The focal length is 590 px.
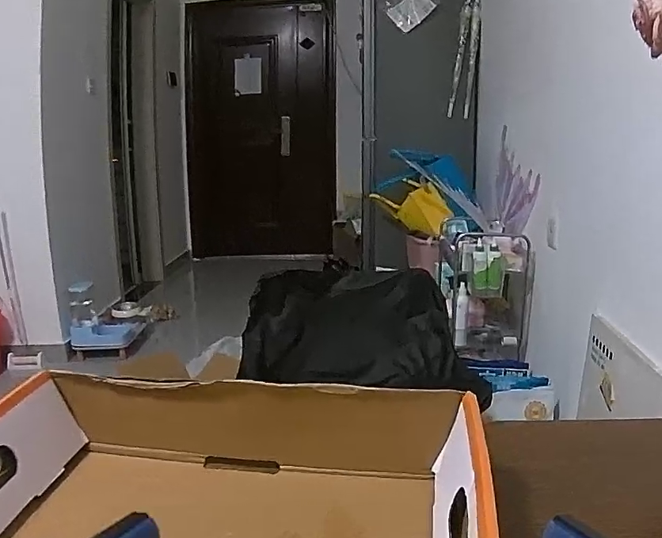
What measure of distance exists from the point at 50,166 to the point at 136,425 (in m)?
2.497

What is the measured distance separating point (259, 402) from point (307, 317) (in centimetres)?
104.9

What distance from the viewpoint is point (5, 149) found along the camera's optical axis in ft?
7.962

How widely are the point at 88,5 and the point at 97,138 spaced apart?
30.33 inches

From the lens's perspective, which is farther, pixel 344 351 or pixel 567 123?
pixel 567 123

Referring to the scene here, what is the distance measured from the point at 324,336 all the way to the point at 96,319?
1.751 m

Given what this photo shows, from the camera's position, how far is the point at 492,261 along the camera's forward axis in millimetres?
1767

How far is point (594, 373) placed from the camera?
4.215ft

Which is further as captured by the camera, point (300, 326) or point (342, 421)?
point (300, 326)

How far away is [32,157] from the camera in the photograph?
2444 mm

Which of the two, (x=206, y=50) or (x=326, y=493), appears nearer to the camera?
(x=326, y=493)

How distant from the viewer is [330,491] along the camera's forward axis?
389mm

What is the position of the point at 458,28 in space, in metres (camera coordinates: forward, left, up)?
(2.722, -0.606, 1.214)

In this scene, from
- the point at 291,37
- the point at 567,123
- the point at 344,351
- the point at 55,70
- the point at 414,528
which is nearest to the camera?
the point at 414,528

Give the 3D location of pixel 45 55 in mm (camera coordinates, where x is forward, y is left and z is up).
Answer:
(2410, 1316, 1053)

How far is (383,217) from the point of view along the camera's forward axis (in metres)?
2.901

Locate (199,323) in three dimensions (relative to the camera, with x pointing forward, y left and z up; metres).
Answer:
(3.162, 0.719, -0.285)

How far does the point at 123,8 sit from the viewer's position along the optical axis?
136.33 inches

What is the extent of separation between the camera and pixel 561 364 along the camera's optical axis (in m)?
1.565

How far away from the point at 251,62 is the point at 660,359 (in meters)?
4.095

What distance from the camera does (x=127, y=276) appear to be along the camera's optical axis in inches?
142.00

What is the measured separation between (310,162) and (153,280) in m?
1.560

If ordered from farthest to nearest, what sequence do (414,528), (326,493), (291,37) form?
(291,37), (326,493), (414,528)
